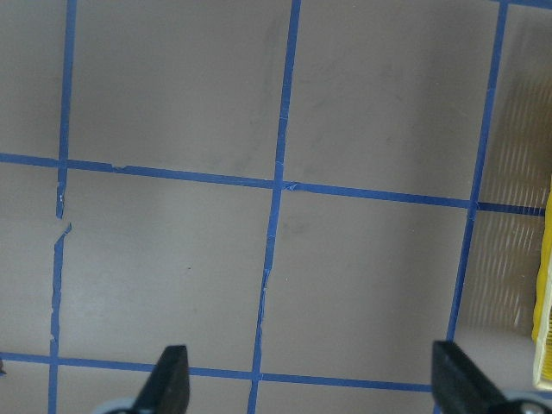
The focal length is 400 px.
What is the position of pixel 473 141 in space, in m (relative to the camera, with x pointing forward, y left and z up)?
(0.476, -0.233, 0.077)

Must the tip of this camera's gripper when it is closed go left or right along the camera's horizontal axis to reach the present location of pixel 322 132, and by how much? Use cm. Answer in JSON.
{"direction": "right", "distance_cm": 4.0}

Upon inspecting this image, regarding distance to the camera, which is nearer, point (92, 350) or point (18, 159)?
point (18, 159)

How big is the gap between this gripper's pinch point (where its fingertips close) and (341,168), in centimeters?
33.4

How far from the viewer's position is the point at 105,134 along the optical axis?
454 millimetres

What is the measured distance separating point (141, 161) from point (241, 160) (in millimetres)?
113

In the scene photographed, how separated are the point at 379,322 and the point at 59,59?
482 mm

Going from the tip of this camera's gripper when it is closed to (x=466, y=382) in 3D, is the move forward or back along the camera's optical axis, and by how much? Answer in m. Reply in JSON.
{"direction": "back", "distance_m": 0.042}

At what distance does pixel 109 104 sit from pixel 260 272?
260 mm

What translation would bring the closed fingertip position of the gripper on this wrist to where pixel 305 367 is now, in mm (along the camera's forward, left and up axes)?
(343, -23, -144)

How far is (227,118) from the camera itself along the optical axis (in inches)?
18.04

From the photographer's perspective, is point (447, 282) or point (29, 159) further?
point (447, 282)

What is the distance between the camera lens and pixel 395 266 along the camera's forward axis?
0.491 meters

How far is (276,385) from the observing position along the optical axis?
50.5cm

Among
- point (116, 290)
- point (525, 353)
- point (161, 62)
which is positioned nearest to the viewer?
point (161, 62)

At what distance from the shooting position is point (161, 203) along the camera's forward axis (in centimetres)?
46.7

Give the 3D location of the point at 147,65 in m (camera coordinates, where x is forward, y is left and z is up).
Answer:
(0.446, 0.144, 0.157)

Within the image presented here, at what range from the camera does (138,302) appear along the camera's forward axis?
0.482m

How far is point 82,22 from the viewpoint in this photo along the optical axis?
437mm

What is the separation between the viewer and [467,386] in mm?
117

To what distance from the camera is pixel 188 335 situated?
19.31 inches

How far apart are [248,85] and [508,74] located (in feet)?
0.994

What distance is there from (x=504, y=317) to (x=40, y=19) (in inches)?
25.64

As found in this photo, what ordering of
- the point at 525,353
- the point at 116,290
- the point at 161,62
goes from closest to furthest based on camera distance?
the point at 161,62, the point at 116,290, the point at 525,353

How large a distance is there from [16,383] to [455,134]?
611 millimetres

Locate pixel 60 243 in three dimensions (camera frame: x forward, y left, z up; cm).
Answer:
(46.8, 25.3, -4.3)
